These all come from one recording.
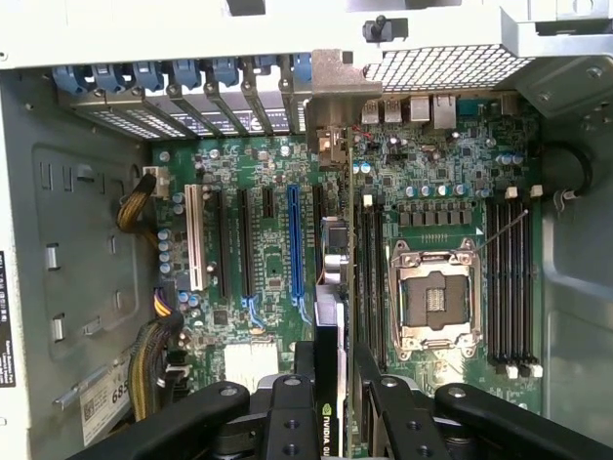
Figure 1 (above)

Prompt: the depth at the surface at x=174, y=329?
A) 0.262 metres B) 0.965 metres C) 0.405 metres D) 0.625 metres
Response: A

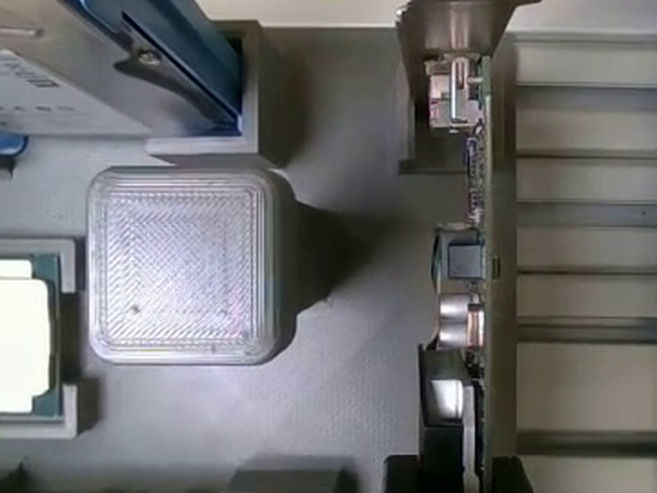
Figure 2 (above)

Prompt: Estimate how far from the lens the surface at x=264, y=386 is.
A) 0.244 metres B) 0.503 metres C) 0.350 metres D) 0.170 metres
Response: A

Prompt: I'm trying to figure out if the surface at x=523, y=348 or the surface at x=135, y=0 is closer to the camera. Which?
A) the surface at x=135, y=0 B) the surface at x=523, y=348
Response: A

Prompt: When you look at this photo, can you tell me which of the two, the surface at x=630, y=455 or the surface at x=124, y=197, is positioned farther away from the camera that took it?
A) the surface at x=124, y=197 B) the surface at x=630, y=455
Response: B

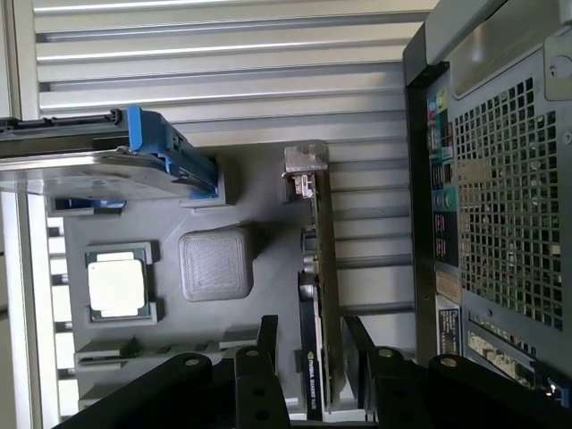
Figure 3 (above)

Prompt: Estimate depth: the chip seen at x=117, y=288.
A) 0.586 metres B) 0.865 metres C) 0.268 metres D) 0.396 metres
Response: C

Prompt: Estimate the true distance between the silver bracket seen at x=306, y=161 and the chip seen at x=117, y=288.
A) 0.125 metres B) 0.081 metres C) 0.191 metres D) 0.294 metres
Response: C

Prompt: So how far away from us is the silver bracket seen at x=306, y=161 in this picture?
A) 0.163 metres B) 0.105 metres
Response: A

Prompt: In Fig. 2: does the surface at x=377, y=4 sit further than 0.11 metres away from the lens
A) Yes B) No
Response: A

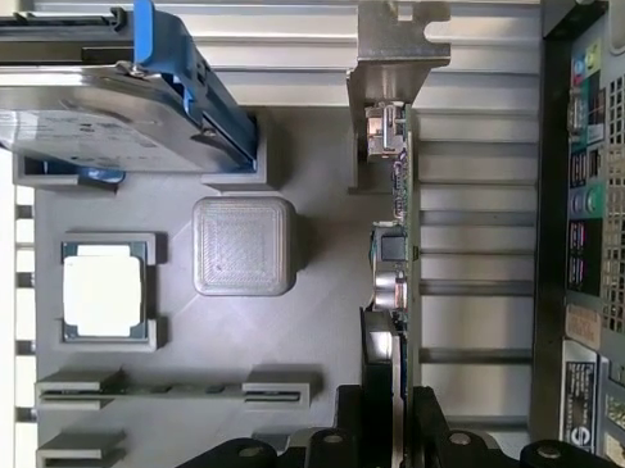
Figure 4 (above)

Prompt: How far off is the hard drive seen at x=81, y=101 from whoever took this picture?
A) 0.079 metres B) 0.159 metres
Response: B

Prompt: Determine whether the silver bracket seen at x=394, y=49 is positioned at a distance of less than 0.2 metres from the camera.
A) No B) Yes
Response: B

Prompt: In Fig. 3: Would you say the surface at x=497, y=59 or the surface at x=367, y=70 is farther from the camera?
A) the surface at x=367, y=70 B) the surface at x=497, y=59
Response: A

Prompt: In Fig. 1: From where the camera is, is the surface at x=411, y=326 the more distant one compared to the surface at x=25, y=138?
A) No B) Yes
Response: B

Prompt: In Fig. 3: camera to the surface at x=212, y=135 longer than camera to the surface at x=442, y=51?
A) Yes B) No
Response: A

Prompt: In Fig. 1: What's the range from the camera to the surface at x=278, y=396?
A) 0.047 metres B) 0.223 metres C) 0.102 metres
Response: C

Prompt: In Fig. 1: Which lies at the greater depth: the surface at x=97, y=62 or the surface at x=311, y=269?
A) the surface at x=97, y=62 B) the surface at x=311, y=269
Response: B

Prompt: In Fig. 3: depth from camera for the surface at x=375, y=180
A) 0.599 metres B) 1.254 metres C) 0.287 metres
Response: C

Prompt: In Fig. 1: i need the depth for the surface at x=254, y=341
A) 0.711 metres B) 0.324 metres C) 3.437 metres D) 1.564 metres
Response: B

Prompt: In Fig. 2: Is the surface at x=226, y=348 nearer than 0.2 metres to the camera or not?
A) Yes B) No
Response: A

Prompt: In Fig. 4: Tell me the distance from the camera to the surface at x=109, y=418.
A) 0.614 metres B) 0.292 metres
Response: B

